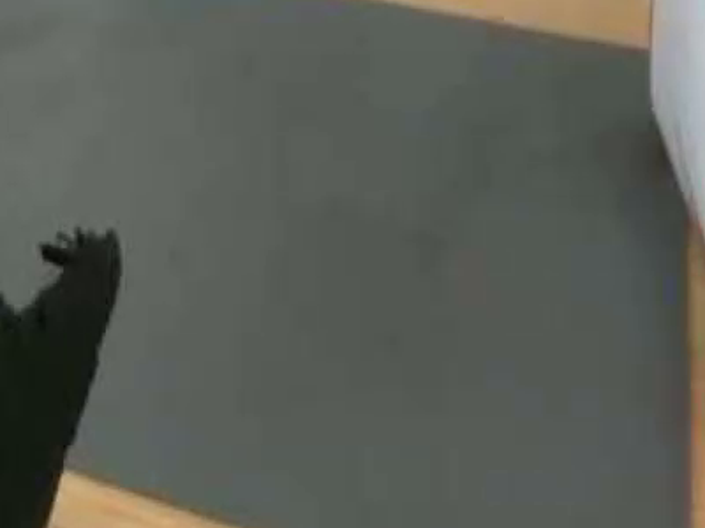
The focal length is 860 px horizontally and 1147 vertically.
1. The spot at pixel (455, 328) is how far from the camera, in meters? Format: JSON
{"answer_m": 0.302}
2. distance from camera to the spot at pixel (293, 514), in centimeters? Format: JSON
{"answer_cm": 23.5}
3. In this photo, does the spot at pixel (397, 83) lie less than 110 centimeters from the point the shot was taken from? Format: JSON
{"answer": true}
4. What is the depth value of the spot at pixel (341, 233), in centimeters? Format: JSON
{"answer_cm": 34.6}
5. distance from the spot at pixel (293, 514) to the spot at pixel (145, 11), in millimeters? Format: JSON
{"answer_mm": 368}
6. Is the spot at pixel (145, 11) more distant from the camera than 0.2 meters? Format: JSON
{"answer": true}
